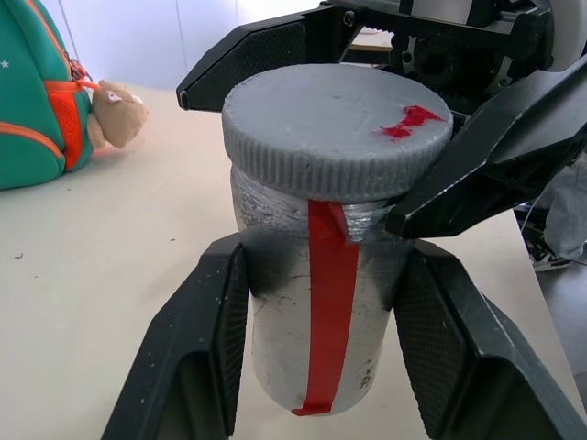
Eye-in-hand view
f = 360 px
[INFO] the spot at pixel [217, 48] distance from viewpoint (centimeters): 11.0
[INFO] the lid located at [337, 128] z distance from camera (centimeters): 6.6
[INFO] the jar located at [313, 316] camera depth (centimeters): 8.1
[INFO] lens-to-spot at pixel [287, 155] distance (centimeters): 6.0
[INFO] d(the lid located at [337, 128], the spot at pixel [316, 68]) (centimeters): 3.5
[INFO] the jar located at [313, 316] to the spot at pixel [287, 155] straight line (centimeters): 3.9
[INFO] est. distance the spot at pixel [290, 90] to the spot at pixel [487, 126] (centimeters): 4.1
